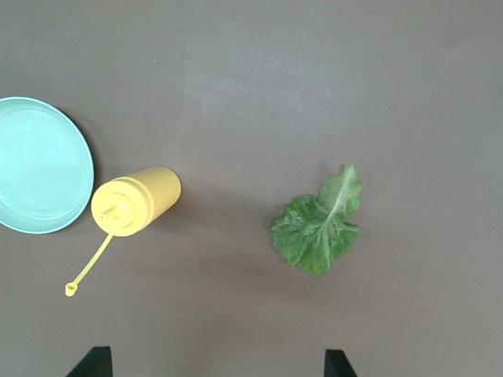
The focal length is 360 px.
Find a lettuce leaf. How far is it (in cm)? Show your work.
Pixel: (313, 233)
Edges: (285, 259), (361, 183)
Size in pixels = √((361 − 285)² + (259 − 183)²) = 107 px
Real size ≈ 15.7 cm
Distance = focal length × real size / size in pixels = 360 × 15.7 / 107 = 52.8 cm
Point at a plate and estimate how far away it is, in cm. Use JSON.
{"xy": [26, 158], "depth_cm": 54.2}
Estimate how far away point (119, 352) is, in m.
0.620
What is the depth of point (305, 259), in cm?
54.7
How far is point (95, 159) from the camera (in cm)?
54.1
